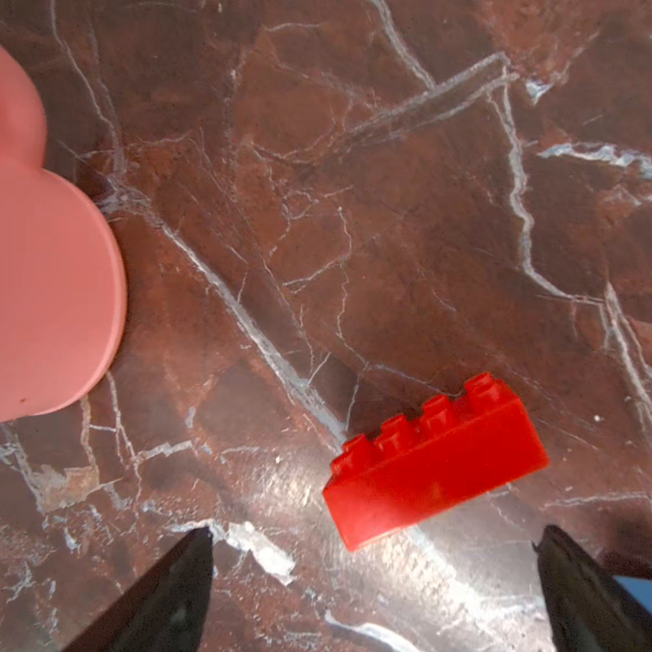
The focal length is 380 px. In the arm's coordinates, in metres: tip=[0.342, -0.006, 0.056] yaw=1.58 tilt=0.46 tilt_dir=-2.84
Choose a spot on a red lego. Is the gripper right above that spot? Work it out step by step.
Red lego: at (438, 460)
Going straight down, the gripper lands at: (379, 517)
Gap right in the image ≈ 0.017 m
Gap up in the image ≈ 0.017 m
Image right, in the arm's axes = (cos(yaw), sin(yaw)) = (cos(1.58), sin(1.58)) = (-0.009, 1.000)
Image up, in the arm's axes = (-sin(yaw), cos(yaw)) = (-1.000, -0.009)
Move = gap right × image right + gap up × image up = 0.017 × (-0.009, 1.000) + 0.017 × (-1.000, -0.009) = (-0.017, 0.017) m
Target = tip + move = (0.342, -0.006) + (-0.017, 0.017) = (0.325, 0.011) m
Distance to move = √((-0.017)² + 0.017²) = 0.024 m
Lined up (within 0.02 m)? 0.024 ≥ 0.02, so no
